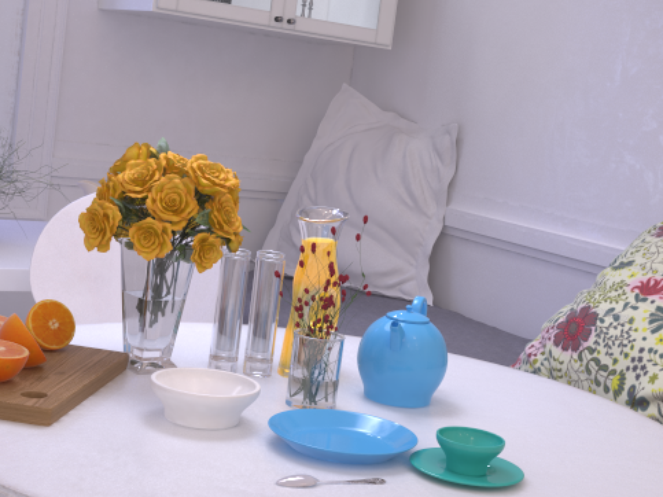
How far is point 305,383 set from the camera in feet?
5.70

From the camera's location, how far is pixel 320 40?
12.6 ft

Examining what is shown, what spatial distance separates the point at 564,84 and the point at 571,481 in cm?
197

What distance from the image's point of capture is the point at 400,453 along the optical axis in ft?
5.02

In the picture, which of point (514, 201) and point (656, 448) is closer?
point (656, 448)

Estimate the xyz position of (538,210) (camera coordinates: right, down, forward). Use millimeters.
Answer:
(585, -107, 3416)

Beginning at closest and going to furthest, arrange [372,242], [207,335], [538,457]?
[538,457] < [207,335] < [372,242]

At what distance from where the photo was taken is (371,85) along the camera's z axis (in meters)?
4.12

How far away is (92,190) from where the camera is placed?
3126 millimetres

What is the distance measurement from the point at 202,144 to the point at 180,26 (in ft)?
1.26

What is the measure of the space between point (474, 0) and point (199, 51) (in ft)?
2.92

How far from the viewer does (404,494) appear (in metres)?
1.43

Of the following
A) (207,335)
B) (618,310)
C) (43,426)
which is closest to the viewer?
(43,426)

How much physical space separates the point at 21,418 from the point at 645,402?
1.36 m

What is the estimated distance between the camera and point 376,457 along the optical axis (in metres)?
1.51

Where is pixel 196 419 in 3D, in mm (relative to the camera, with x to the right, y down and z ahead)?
(-174, 221, 1588)

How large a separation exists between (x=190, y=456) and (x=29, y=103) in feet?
7.78

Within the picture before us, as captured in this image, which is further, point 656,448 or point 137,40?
point 137,40

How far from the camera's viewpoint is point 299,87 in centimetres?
412

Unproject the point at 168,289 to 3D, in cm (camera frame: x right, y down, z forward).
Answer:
(-24, 6, 184)

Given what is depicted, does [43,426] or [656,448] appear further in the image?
[656,448]

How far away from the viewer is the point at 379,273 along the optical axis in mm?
3728

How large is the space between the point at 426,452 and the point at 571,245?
1801 mm
